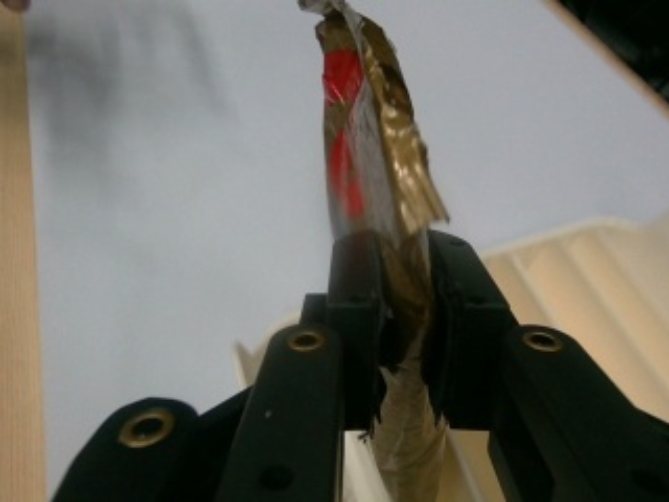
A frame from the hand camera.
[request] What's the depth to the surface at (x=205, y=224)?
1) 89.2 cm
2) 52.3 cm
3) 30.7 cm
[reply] 3) 30.7 cm
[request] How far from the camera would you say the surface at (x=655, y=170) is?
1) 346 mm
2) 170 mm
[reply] 1) 346 mm
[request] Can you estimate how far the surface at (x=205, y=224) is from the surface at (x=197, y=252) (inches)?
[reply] 0.9 in
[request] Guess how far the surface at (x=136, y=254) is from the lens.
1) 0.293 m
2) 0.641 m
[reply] 1) 0.293 m
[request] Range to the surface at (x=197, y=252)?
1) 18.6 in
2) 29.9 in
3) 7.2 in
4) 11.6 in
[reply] 4) 11.6 in
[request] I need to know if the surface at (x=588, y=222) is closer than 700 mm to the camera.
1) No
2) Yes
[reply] 2) Yes
